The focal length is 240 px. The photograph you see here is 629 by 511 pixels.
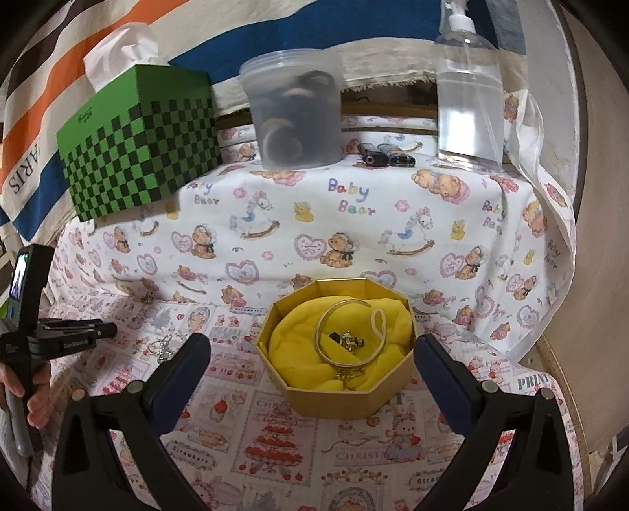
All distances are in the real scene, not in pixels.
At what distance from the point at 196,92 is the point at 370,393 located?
31.9 centimetres

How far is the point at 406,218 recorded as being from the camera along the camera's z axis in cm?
17.1

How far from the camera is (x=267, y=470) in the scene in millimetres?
113

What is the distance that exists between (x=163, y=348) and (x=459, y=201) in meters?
0.307

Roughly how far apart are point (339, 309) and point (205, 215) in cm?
14.7

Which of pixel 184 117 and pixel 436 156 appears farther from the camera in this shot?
pixel 436 156

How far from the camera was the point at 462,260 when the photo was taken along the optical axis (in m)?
0.189

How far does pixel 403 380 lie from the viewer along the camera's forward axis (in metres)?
0.149

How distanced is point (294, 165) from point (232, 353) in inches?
6.92

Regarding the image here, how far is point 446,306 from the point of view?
21.7cm

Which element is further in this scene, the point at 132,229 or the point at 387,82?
the point at 132,229

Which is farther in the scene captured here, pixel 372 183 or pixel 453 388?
pixel 372 183

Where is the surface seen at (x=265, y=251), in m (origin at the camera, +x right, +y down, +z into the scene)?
(-0.042, -0.013, 0.216)

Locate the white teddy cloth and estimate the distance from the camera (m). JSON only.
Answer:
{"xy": [350, 201], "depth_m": 0.172}

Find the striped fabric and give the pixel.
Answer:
[20,173]

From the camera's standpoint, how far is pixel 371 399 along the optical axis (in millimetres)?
127

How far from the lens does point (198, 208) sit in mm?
197

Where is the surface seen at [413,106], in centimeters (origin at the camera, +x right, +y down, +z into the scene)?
(12.7, -20.0, 23.5)

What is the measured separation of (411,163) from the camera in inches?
6.80
